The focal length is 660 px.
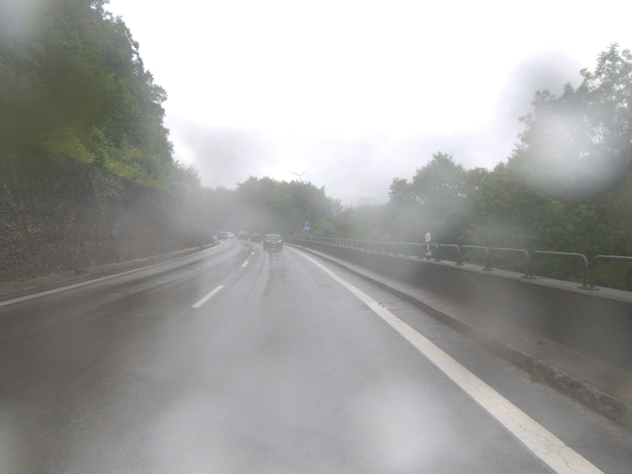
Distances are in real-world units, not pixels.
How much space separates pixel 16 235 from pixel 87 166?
9733mm

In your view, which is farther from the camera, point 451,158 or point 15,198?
point 451,158

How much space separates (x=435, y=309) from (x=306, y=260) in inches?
2412

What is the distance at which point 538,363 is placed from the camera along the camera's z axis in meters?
7.35

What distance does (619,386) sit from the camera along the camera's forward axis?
595 centimetres

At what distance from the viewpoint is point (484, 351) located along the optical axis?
343 inches

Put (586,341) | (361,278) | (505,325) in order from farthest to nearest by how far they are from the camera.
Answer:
1. (361,278)
2. (505,325)
3. (586,341)

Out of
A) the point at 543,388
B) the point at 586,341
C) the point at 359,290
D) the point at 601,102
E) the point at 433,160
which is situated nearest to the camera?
the point at 543,388

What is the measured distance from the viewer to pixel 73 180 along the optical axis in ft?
83.4

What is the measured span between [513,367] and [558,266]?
101ft

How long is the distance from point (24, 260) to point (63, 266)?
113 inches

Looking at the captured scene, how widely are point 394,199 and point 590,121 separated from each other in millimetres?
34676

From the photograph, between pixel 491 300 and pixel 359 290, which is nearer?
pixel 491 300

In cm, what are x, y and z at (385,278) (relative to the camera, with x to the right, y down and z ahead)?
(226, 127, 2121)

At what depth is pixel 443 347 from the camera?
9008 mm

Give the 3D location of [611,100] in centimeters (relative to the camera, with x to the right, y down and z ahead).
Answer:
(1296, -570, 2880)

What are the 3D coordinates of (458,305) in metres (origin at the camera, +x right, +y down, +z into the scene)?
(2.73, 1.25, 12.60)

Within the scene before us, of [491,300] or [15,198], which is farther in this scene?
[15,198]

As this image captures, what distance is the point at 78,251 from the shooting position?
2361 centimetres

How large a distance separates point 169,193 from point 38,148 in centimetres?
2967

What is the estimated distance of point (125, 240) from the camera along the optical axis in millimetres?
31374

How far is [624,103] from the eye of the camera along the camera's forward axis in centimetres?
3111

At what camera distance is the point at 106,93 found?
70214mm
